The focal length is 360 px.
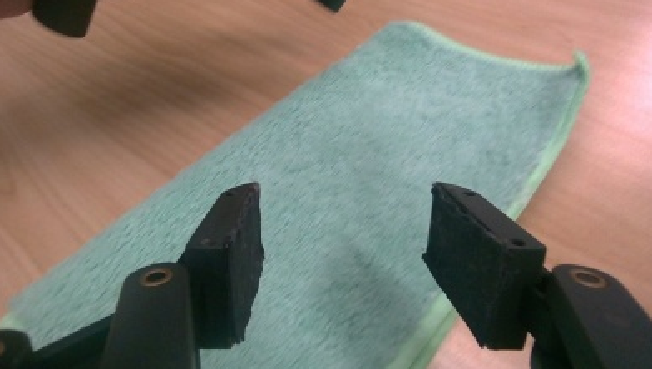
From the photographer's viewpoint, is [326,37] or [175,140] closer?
[175,140]

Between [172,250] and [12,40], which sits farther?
[12,40]

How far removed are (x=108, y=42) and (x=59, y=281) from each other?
0.633ft

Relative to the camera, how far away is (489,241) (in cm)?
7.1

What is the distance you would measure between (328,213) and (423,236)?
40 mm

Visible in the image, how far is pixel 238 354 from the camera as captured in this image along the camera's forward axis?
124 millimetres

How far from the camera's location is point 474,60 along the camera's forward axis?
21.0cm

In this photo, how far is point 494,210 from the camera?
82 mm

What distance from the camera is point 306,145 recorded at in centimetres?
18.0

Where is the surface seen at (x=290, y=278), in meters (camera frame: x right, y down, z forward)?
(-0.014, 0.037, 0.140)

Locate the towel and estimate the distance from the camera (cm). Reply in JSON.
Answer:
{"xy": [363, 147], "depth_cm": 17.8}

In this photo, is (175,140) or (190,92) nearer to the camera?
(175,140)

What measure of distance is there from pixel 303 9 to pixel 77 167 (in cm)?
19.2

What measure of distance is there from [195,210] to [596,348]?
0.15m

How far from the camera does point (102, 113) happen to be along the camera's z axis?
0.698 feet

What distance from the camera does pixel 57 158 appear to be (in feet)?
0.63

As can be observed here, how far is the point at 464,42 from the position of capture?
239 mm

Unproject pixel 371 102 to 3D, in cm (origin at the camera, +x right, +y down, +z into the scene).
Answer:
(2.5, -4.5, 19.7)
